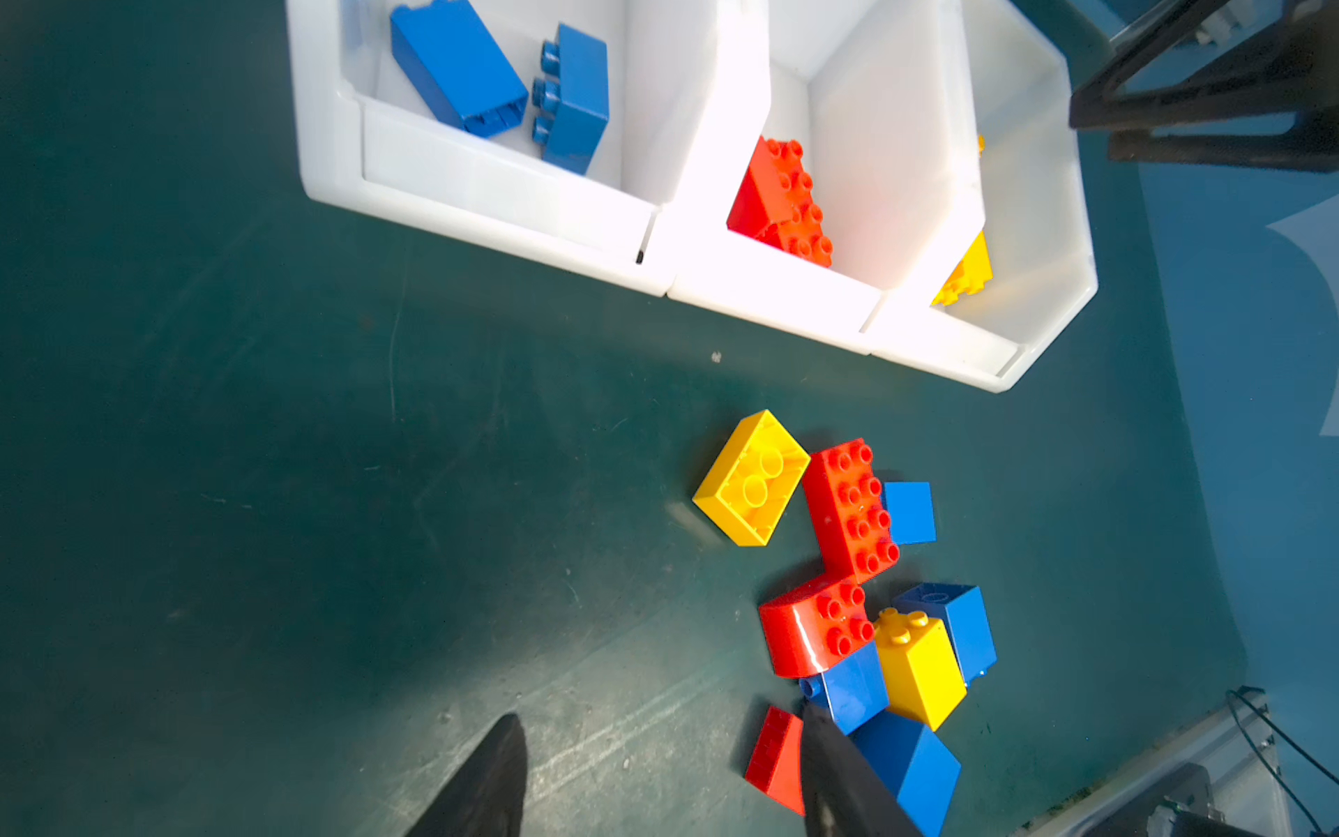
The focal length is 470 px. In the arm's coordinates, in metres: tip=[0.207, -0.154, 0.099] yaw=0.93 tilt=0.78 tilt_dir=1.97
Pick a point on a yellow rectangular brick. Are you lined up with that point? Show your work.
Yellow rectangular brick: pixel (750, 479)
Spot straight below the gripper: (547, 635)
Offset right in the picture ≈ 0.080 m
Offset up in the picture ≈ 0.056 m
Picture right, in the arm's axes = (cos(yaw), sin(yaw)) = (cos(0.93), sin(0.93)) = (0.598, 0.802)
Picture up, in the arm's axes = (-sin(yaw), cos(yaw)) = (-0.802, 0.598)
Move = offset right * picture right + offset up * picture up = 0.080 * (0.598, 0.802) + 0.056 * (-0.802, 0.598) = (0.003, 0.098) m
Target = tip + move = (0.207, -0.154) + (0.003, 0.098) = (0.210, -0.056) m
Length of the move = sqrt(0.003^2 + 0.098^2) = 0.098 m
Lined up (within 0.02 m)? 0.098 >= 0.02, so no
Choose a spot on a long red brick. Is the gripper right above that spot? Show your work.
Long red brick: pixel (849, 507)
Spot straight below the gripper: (547, 635)
Offset right in the picture ≈ 0.143 m
Offset up in the picture ≈ 0.047 m
Picture right, in the arm's axes = (cos(yaw), sin(yaw)) = (cos(0.93), sin(0.93)) = (0.598, 0.802)
Picture up, in the arm's axes = (-sin(yaw), cos(yaw)) = (-0.802, 0.598)
Move = offset right * picture right + offset up * picture up = 0.143 * (0.598, 0.802) + 0.047 * (-0.802, 0.598) = (0.048, 0.143) m
Target = tip + move = (0.207, -0.154) + (0.048, 0.143) = (0.255, -0.011) m
Length of the move = sqrt(0.048^2 + 0.143^2) = 0.151 m
Lined up (within 0.02 m)? 0.151 >= 0.02, so no
